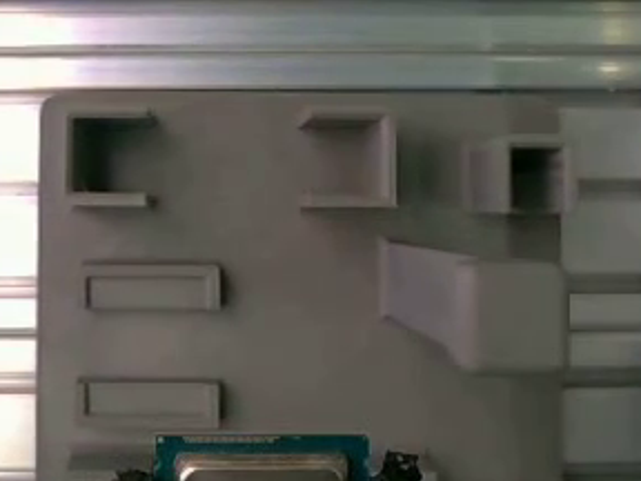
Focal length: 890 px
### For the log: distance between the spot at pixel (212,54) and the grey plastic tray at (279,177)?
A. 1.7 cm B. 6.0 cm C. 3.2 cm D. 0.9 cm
B.

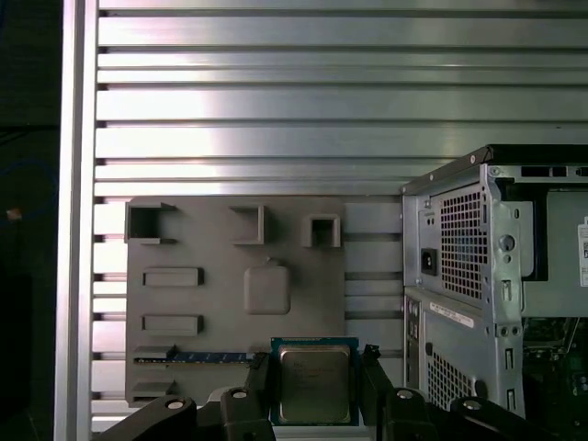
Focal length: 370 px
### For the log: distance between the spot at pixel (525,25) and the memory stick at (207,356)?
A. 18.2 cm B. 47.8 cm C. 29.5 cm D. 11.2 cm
B.

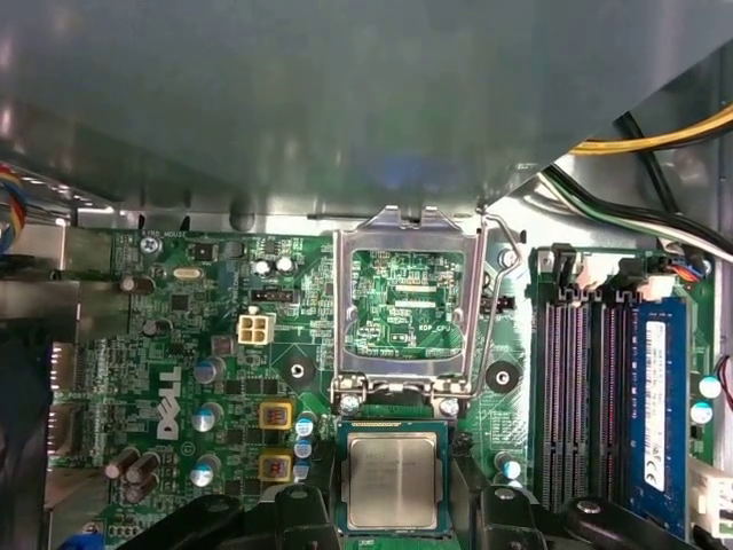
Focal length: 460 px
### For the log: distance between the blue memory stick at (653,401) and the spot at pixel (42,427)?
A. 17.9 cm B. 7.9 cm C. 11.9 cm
A.

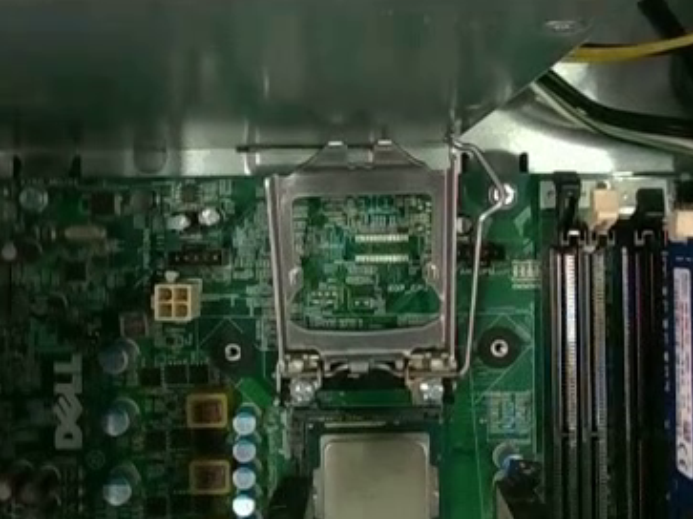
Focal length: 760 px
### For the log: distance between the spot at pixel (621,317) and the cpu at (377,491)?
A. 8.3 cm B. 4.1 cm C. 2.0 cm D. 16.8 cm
A.

